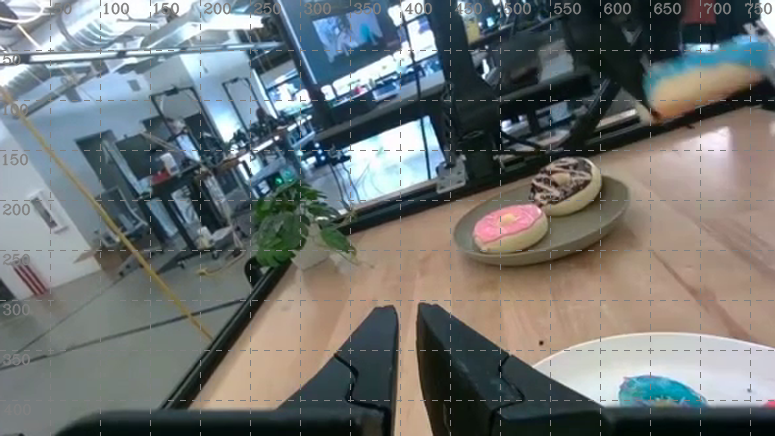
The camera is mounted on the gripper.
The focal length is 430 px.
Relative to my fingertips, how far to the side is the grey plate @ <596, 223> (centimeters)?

23.6 cm to the right.

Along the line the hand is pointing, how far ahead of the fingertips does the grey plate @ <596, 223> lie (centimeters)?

33.2 cm.

